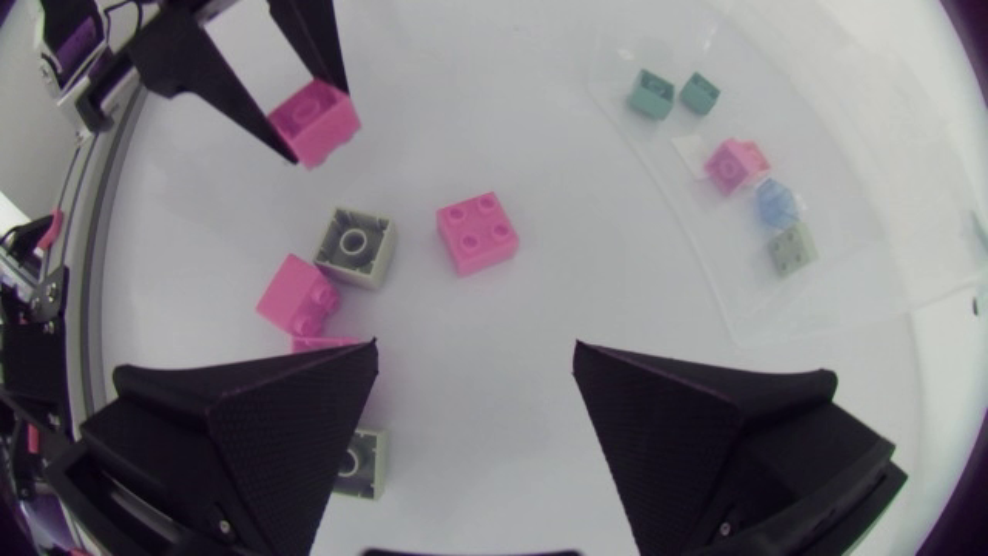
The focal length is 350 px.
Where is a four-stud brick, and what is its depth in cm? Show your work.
Location: (477, 232)
Edges: (444, 246), (508, 219)
Size in pixels = √((508 - 444)² + (246 - 219)²) = 69 px
True size ≈ 3.4 cm
Distance = focal length × true size / size in pixels = 350 × 3.4 / 69 = 17.2 cm
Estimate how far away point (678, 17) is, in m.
0.355
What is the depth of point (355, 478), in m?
0.119
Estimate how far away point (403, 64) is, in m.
0.243
